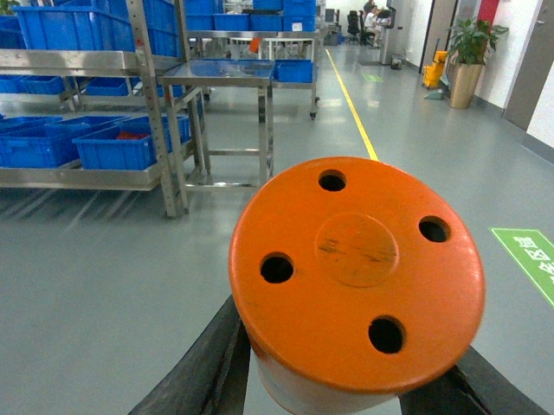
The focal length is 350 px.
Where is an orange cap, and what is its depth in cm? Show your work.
Location: (356, 259)
Opposite edges: (235, 230), (478, 321)
Apparent size = sqrt((478 - 235)^2 + (321 - 230)^2) = 259 px
Physical size: about 4.8 cm
Distance from the camera = focal length * physical size / apparent size = 350 * 4.8 / 259 = 6.5 cm
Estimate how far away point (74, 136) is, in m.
1.847
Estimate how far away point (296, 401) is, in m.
0.076
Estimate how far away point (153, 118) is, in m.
1.647
